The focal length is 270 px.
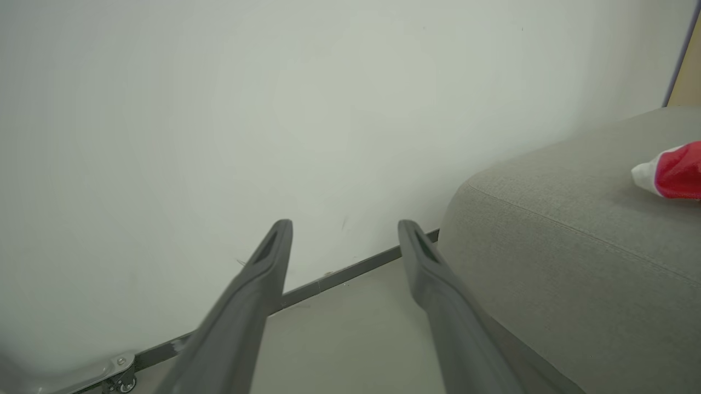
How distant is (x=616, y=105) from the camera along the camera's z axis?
1096mm

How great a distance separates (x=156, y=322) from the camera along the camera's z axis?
1.964 ft

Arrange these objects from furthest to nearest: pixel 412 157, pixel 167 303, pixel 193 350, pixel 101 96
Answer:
pixel 412 157
pixel 167 303
pixel 101 96
pixel 193 350

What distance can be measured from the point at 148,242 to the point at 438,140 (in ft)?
2.489

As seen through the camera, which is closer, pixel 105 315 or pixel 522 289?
pixel 522 289

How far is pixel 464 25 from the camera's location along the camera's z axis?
0.644m

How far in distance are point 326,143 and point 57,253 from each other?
1.878ft

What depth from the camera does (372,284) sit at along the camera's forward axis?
78.9 cm

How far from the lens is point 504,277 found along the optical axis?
18.01 inches

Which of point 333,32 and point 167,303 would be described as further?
point 167,303

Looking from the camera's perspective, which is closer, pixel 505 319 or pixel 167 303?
pixel 505 319

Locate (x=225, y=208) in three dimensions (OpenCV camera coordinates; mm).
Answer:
(-274, 0, 580)

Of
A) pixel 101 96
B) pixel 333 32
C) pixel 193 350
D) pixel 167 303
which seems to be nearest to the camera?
pixel 193 350

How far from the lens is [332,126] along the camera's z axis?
61.5 centimetres

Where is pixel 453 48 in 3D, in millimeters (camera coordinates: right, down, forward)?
(260, -406, 658)

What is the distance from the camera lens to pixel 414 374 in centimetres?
55.2

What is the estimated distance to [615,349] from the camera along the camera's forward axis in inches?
12.67

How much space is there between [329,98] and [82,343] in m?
0.759

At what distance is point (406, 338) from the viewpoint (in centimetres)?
62.7

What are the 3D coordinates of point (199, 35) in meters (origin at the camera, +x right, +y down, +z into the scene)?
(-0.264, -0.304, 0.449)

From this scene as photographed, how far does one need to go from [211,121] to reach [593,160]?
28.39 inches

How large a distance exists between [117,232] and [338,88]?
53.9cm

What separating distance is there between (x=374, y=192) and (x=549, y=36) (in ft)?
2.368
